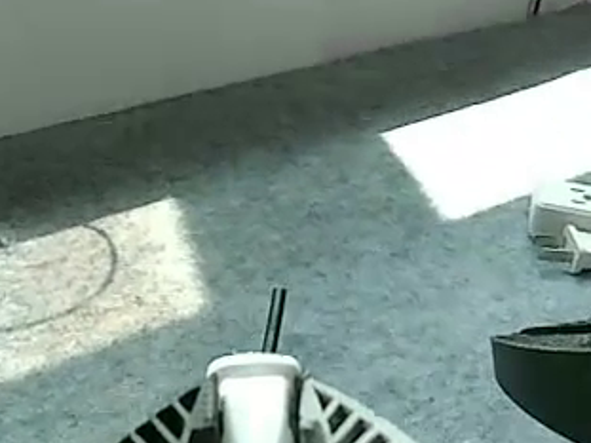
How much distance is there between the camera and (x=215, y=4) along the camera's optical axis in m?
0.53

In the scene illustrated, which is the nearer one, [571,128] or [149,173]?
[149,173]

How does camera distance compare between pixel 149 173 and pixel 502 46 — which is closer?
pixel 149 173

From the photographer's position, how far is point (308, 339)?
13.68 inches

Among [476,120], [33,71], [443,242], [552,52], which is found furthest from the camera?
[552,52]

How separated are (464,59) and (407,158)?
168 mm

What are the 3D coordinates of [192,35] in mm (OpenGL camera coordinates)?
(-62, 112, -526)

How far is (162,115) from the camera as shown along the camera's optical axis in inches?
20.78

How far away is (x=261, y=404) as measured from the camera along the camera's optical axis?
13.2 centimetres

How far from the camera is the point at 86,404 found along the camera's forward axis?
0.31 m

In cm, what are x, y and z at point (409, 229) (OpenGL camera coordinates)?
(5.7, -0.4, -42.8)

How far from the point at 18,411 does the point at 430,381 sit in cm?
15.4

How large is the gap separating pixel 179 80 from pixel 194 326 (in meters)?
0.23

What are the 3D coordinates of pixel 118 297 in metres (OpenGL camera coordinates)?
(-0.076, -0.033, -0.366)

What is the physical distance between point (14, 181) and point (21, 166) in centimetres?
1.7

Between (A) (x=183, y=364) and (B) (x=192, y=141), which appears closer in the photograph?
(A) (x=183, y=364)

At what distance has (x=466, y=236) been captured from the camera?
0.42 metres

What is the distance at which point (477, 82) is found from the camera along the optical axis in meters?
0.59

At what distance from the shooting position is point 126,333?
0.34 metres

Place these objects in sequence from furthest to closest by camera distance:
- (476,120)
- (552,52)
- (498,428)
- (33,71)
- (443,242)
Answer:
(552,52) → (476,120) → (33,71) → (443,242) → (498,428)

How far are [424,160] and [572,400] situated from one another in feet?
1.03

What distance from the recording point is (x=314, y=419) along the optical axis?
12.2cm

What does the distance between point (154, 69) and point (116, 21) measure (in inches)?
1.54
